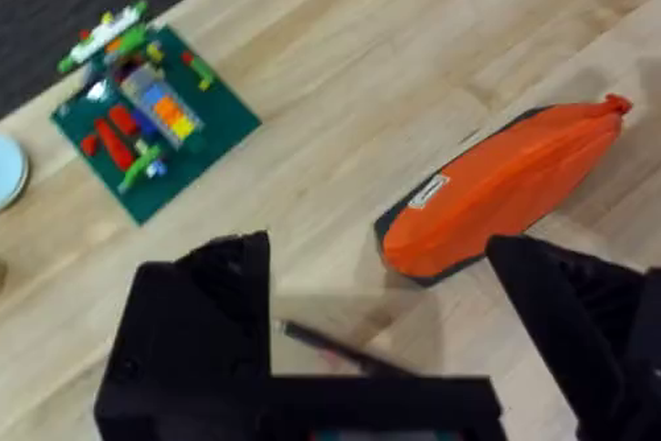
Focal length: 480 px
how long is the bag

I'd say 0.234 m.

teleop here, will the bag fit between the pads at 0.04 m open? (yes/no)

no

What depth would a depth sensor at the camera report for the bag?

Somewhere near 0.364 m.

